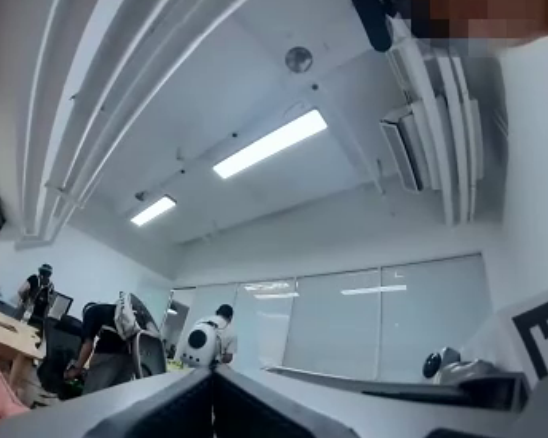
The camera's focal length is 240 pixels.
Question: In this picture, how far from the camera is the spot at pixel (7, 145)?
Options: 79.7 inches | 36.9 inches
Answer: 36.9 inches

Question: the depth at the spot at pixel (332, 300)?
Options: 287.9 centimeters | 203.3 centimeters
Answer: 287.9 centimeters

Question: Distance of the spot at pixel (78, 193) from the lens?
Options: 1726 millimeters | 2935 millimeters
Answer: 1726 millimeters

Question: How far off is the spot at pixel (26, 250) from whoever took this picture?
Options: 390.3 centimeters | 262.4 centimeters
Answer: 262.4 centimeters

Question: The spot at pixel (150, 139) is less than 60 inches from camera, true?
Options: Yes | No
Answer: No

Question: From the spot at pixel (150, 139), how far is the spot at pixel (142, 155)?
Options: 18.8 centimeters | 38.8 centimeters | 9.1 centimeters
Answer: 38.8 centimeters

